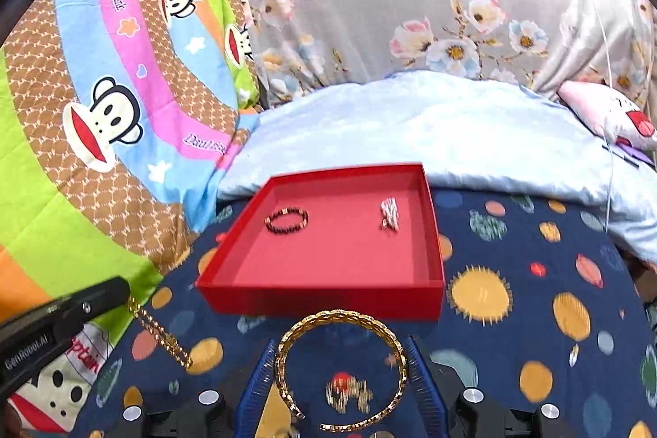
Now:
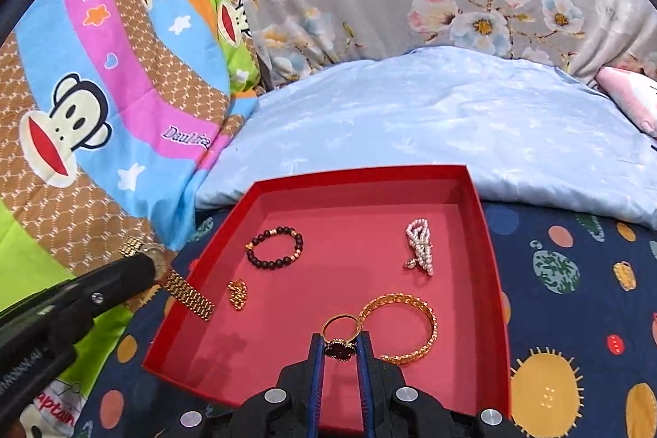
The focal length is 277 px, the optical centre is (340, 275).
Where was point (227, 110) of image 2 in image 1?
[236, 124]
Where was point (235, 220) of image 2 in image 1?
[255, 204]
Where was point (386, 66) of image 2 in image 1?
[369, 89]
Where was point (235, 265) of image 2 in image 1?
[257, 233]
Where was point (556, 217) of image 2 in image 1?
[493, 197]
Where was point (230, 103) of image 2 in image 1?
[238, 118]
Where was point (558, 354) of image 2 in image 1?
[487, 269]
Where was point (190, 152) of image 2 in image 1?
[209, 156]
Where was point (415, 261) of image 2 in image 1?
[387, 223]
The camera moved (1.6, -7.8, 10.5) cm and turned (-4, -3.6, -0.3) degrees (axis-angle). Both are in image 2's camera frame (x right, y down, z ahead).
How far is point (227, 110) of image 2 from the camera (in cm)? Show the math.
Match in image 1: (236, 124)
Lens distortion: too large to triangulate
Depth by eye ≈ 50.3 cm
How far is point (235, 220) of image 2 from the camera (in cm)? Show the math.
Match in image 1: (255, 204)
Lens distortion: too large to triangulate
Depth by eye ≈ 27.6 cm
